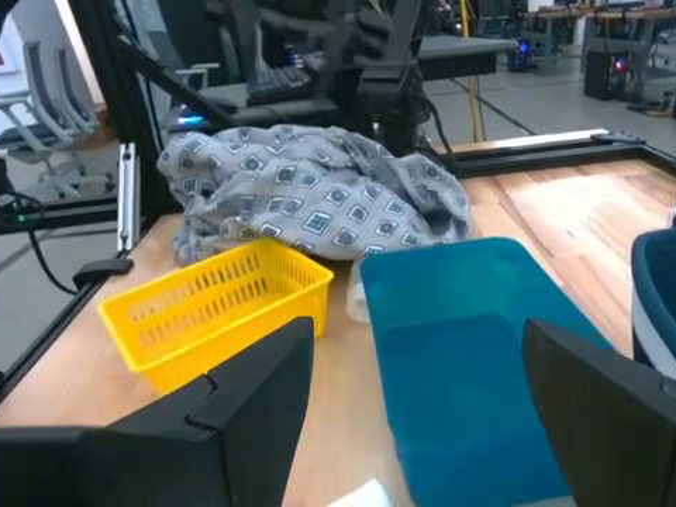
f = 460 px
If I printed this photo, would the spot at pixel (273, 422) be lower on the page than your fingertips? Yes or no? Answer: Yes.
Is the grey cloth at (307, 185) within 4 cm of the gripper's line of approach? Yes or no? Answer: No.
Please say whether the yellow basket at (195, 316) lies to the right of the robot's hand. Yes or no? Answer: No.
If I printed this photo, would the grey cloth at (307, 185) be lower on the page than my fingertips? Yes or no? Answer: No.
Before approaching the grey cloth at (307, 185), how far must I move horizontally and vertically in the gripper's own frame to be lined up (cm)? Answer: Aligning the claw with the grey cloth at (307, 185) in the gripper's frame takes 8.3 cm to the left and 3.1 cm down.
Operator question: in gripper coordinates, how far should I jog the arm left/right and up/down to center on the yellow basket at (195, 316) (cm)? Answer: Move the gripper 17.0 cm to the left and 12.5 cm down.
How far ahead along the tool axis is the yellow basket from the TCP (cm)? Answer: The yellow basket: 24.8 cm.
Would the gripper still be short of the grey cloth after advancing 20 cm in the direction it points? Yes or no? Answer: Yes.
